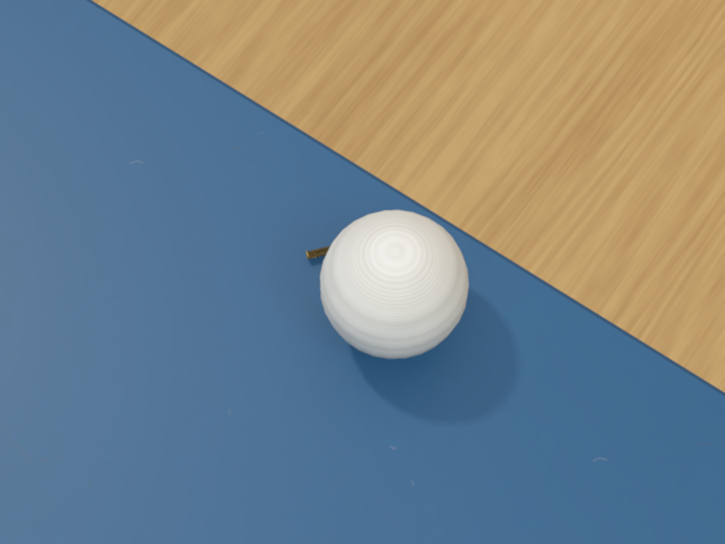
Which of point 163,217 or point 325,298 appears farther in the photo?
point 163,217

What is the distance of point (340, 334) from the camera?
56.8cm

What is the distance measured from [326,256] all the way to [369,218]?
0.055 feet

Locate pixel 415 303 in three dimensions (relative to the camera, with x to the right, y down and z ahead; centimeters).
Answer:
(1.5, 0.9, 55.2)

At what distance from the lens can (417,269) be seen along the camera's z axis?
0.552 meters

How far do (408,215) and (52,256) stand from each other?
11.5cm

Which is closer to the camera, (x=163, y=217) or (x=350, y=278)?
(x=350, y=278)

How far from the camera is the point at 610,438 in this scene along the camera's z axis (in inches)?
22.62

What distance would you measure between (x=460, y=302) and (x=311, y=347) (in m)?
0.052

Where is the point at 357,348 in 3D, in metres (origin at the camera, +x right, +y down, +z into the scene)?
(-0.001, 0.022, 0.568)

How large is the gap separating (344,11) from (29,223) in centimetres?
104.7

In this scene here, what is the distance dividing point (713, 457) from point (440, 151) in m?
1.010

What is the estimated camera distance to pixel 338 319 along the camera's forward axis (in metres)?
0.562

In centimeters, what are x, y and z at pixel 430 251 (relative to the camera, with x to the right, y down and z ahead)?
(1.9, -0.6, 55.5)

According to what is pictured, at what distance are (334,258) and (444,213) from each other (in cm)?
98.9

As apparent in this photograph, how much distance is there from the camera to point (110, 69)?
629 mm

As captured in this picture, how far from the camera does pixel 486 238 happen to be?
1537 millimetres

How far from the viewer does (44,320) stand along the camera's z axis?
0.591 metres

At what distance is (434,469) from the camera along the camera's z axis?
1.871 feet

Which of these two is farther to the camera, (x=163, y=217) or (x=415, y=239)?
(x=163, y=217)

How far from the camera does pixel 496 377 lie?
583mm
